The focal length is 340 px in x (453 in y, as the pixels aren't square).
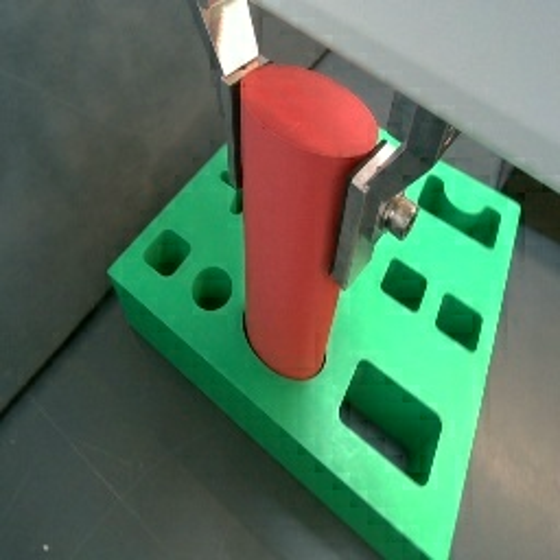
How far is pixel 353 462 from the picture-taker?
181 millimetres

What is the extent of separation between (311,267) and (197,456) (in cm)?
14.0

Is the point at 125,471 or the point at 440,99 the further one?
the point at 125,471

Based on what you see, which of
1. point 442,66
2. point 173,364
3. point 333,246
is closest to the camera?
point 442,66

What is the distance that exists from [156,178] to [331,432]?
22.1 cm

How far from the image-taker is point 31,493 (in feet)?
0.684

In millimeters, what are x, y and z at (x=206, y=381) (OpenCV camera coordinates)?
(-44, 49, 224)

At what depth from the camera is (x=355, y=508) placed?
187mm

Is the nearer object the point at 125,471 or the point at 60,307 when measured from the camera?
the point at 125,471

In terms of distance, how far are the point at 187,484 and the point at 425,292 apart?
0.605ft

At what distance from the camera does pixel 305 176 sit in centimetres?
11.3

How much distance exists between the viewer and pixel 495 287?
0.240 metres

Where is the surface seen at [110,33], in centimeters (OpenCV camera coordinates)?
(-13.1, -15.0, 27.3)

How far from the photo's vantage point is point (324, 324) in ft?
0.554

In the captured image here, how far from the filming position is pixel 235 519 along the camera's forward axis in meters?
0.209

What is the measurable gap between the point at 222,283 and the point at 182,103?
0.514ft

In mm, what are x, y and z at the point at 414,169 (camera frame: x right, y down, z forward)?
(41, -24, 98)

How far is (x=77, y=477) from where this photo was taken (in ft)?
0.701

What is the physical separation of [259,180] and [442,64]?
0.072m

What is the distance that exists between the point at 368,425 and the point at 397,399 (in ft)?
0.121

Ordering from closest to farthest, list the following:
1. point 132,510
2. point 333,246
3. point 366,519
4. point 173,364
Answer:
1. point 333,246
2. point 366,519
3. point 132,510
4. point 173,364

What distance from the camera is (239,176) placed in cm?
14.7

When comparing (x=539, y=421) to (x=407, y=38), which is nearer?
(x=407, y=38)
